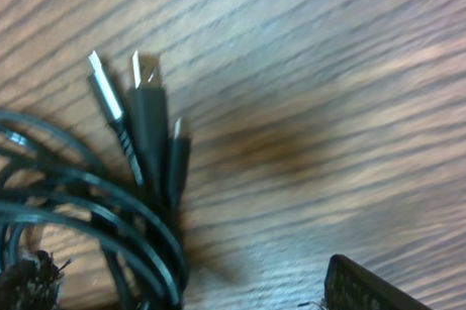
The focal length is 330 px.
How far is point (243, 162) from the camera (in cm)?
13.7
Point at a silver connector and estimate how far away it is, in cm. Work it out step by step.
Pixel: (146, 71)
Edge pixels: (132, 69), (159, 69)
Apparent size = 159 - 132 = 27 px
Real size ≈ 1.1 cm
Distance = focal length * real size / apparent size = 330 * 1.1 / 27 = 13.4 cm
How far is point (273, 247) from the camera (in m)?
0.141
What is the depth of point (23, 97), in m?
0.147
